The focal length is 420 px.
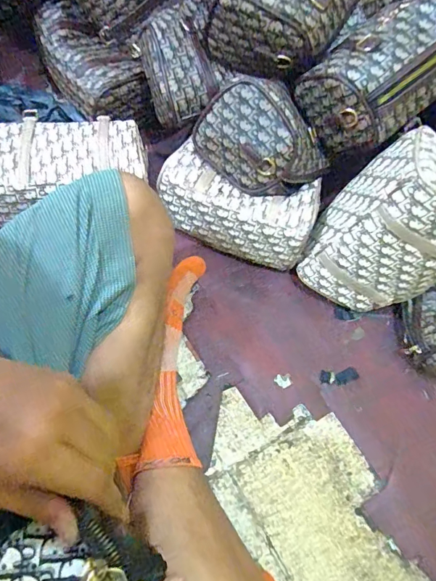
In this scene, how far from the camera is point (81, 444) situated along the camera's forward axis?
0.237 metres

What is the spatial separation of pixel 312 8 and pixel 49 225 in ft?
1.302

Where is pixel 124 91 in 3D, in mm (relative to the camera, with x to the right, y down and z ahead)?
(-149, -310, 649)

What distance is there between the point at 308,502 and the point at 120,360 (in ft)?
1.082

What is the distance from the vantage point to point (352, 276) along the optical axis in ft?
1.939

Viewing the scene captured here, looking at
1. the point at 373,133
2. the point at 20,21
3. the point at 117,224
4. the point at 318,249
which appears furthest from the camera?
the point at 20,21

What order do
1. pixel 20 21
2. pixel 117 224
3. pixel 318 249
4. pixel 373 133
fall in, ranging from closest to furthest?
pixel 117 224
pixel 373 133
pixel 318 249
pixel 20 21

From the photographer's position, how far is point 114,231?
411 millimetres

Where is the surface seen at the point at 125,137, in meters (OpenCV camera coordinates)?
(-0.133, -0.216, 0.588)

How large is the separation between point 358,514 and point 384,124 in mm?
504

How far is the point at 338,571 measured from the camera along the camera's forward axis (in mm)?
544

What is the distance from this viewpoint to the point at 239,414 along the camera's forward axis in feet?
1.944

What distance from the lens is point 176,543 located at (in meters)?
0.407

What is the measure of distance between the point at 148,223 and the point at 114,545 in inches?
11.99

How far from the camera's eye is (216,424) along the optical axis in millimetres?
582

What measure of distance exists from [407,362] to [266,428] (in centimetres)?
23.6

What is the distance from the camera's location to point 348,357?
64.5 centimetres

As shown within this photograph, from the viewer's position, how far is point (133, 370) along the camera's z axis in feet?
1.485

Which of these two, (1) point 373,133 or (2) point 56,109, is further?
(2) point 56,109

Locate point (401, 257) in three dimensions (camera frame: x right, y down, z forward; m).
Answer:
(0.225, -0.040, 0.541)

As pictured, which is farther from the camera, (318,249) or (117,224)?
(318,249)

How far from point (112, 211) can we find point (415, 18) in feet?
1.368
